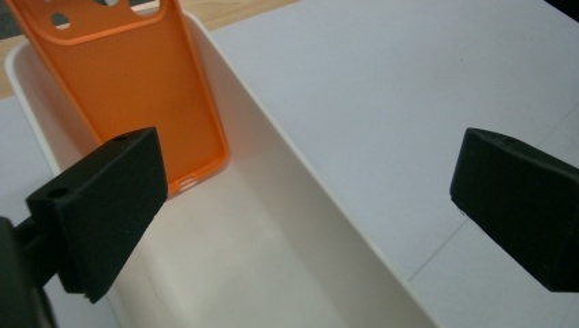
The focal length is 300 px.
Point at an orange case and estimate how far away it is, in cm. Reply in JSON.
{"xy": [122, 59], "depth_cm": 16.9}
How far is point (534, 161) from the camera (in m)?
0.065
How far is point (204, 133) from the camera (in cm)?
21.5
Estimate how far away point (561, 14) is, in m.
0.452
